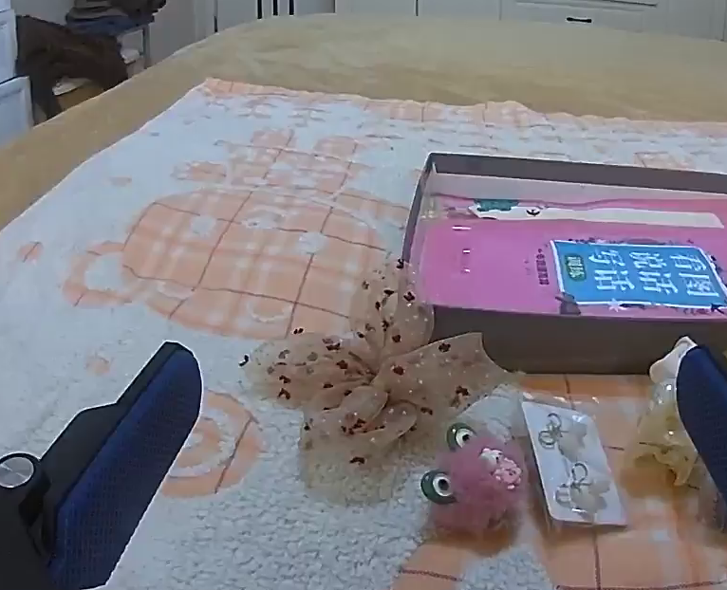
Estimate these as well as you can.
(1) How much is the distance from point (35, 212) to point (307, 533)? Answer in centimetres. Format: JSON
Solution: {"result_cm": 37.3}
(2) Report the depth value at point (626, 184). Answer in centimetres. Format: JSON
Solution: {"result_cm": 45.6}
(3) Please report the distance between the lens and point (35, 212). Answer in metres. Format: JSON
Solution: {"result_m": 0.439}
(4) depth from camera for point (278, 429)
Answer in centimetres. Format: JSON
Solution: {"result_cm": 26.1}
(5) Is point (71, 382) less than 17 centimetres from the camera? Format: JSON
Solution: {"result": false}
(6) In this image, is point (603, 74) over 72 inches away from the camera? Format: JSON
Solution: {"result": false}
